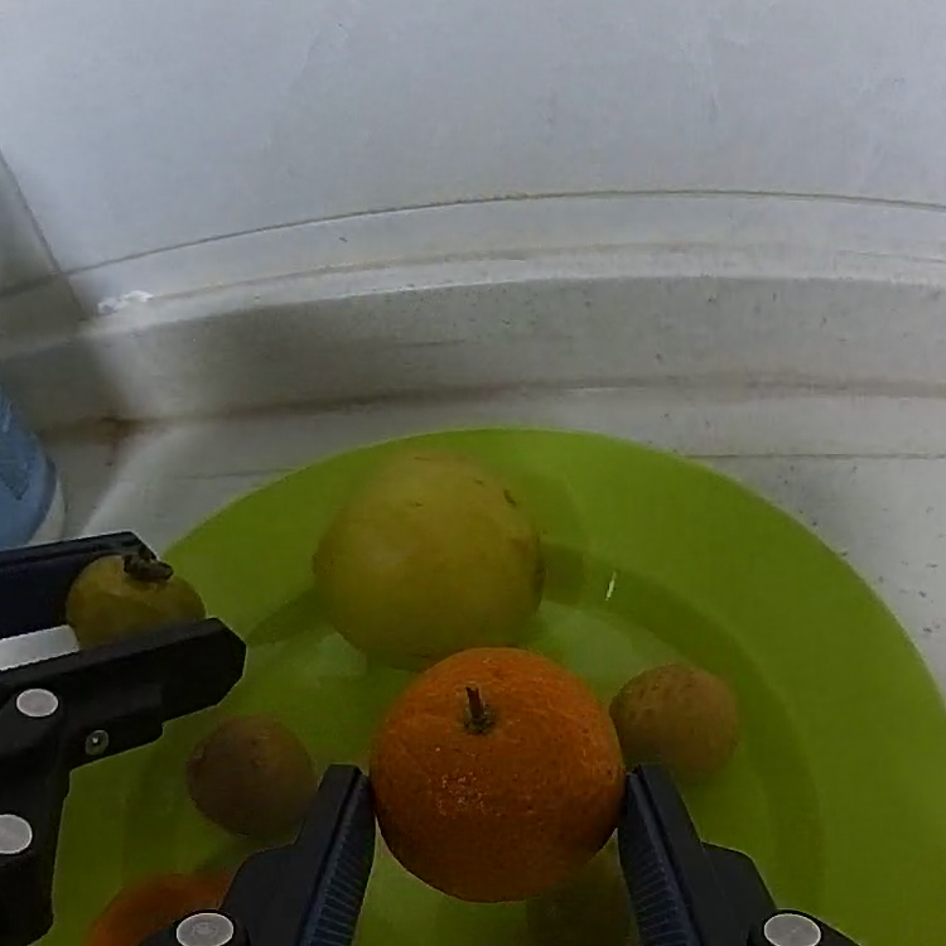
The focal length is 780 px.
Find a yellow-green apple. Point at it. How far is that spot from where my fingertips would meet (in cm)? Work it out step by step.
Where the fingertips would meet: pixel (501, 788), depth: about 12.9 cm
Yellow-green apple: pixel (429, 554), depth: about 15.6 cm
Ahead = object depth - fingertip depth = 15.6 - 12.9 = 2.7 cm
Right of the fingertips: about -1.4 cm
Down from the fingertips: about -4.1 cm
Total distance = sqrt(ahead^2 + right^2 + down^2) = sqrt(2.7^2 + (-1.4)^2 + (-4.1)^2) = 5.1 cm
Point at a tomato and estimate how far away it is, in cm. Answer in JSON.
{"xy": [126, 592], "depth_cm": 13.9}
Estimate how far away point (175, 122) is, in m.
0.18
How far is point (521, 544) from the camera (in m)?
0.16
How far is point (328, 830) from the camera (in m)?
0.10
